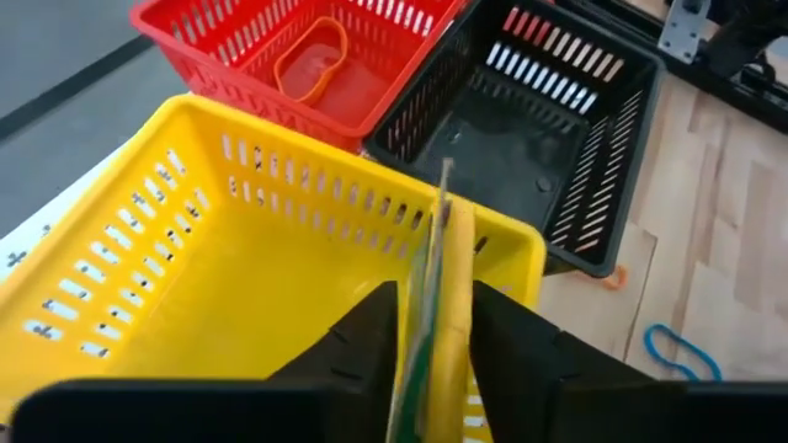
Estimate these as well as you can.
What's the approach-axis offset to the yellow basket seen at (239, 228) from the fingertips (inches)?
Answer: 3.6 in
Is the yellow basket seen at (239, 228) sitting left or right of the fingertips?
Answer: left
